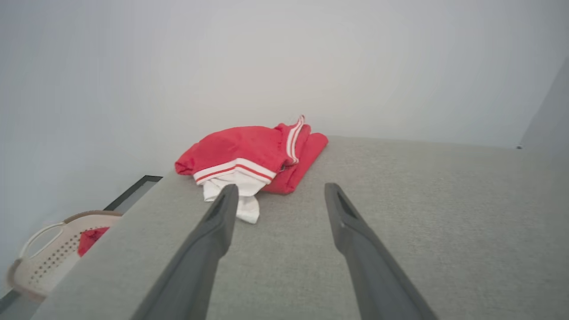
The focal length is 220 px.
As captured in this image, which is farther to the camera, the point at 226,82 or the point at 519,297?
the point at 226,82

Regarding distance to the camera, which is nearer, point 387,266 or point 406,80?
point 387,266

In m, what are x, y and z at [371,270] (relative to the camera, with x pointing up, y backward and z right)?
(-0.034, -0.063, 0.026)

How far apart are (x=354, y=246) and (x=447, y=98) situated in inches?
28.97

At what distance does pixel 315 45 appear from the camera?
0.61m

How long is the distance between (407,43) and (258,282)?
659mm

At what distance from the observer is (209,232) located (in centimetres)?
7.8

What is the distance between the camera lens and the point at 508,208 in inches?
10.40

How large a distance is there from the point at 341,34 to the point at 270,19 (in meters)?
0.19

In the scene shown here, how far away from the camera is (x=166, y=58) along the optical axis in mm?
679

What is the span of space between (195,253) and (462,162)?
0.44 metres

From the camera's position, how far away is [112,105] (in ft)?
2.55

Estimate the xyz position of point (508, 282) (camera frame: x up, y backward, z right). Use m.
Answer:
(-0.122, -0.191, 0.211)

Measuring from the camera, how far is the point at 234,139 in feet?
1.04

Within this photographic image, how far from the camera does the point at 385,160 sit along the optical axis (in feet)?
1.22

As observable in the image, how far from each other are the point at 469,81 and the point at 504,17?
0.17 metres

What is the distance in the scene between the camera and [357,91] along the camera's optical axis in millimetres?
654

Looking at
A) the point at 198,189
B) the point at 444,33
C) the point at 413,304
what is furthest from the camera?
the point at 444,33

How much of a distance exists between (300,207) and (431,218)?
0.16 m

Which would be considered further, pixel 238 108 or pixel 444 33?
pixel 238 108

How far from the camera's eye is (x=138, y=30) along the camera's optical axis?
2.113ft

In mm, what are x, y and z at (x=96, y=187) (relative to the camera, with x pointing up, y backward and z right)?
(-146, -910, -795)

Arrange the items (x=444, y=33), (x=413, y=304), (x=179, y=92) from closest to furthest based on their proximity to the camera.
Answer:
(x=413, y=304), (x=444, y=33), (x=179, y=92)
